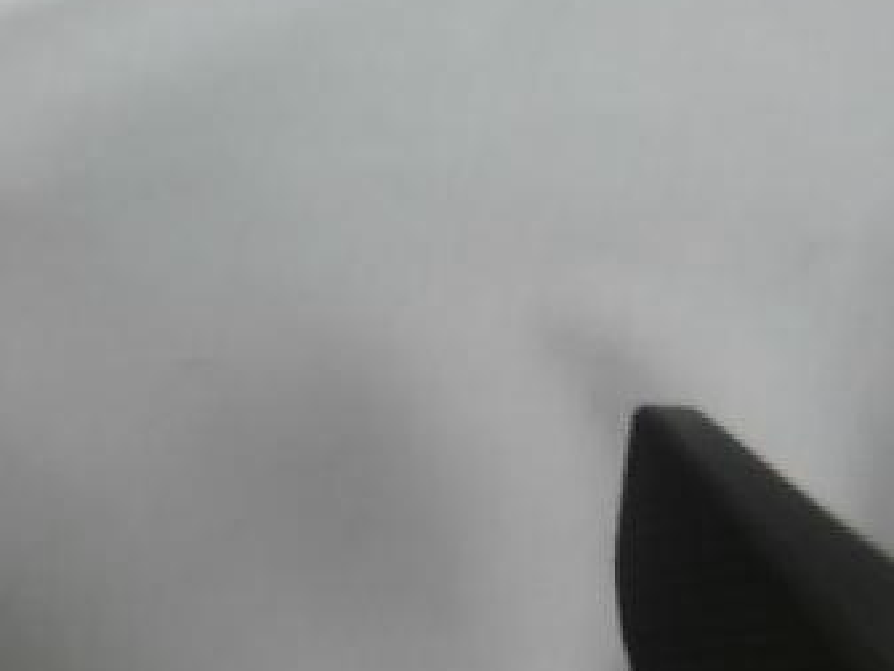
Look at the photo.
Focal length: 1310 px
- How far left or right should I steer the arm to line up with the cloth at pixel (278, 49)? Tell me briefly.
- Around 0.2 centimeters to the left.
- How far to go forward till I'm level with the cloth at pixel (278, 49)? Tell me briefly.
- 5.7 centimeters in the pointing direction.
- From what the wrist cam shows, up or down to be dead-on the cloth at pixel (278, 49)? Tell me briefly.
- Up, toward the cloth at pixel (278, 49).
